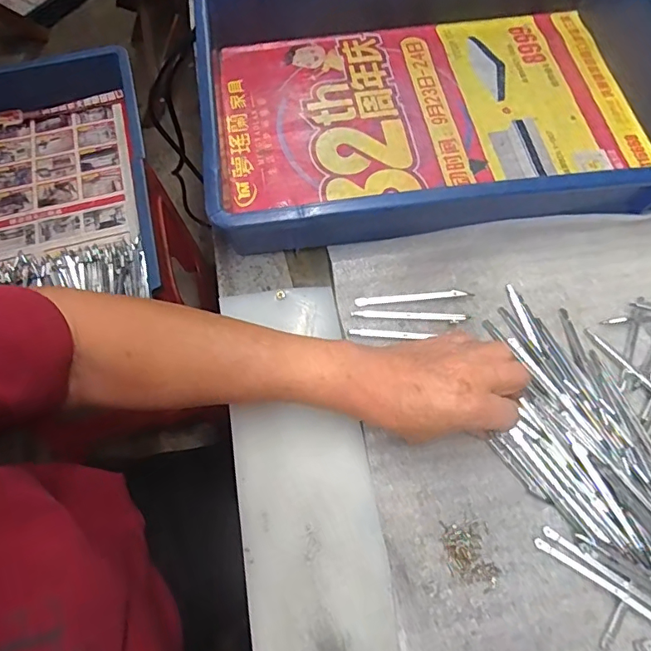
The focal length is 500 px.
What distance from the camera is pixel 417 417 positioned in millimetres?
327

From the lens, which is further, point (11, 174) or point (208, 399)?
point (11, 174)

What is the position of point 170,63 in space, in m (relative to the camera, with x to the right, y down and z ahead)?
(-0.174, -0.293, 0.523)

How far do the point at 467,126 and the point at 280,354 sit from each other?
12.04 inches

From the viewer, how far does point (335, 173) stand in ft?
1.493

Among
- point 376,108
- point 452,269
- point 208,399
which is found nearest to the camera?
point 208,399

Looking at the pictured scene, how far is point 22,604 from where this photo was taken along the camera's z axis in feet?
0.715

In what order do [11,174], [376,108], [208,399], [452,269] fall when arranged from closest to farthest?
[208,399] → [452,269] → [376,108] → [11,174]

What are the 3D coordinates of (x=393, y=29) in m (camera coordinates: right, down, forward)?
(0.070, -0.319, 0.522)

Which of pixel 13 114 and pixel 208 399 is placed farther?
pixel 13 114

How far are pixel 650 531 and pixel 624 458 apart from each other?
0.046 m

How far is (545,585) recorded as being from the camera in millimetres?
354

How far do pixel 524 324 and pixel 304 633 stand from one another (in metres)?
0.273

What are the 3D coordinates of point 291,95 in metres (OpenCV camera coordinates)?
(-0.036, -0.233, 0.487)

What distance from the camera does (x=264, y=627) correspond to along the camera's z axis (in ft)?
1.064

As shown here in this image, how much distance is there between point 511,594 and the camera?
13.80 inches

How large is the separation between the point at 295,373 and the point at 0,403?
16.5 cm

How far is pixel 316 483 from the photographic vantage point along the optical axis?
35.5 centimetres

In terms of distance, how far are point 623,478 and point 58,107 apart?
0.761m

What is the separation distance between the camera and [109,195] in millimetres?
619

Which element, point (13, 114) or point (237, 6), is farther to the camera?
point (13, 114)

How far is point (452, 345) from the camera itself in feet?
1.160

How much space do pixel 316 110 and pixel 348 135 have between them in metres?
0.046
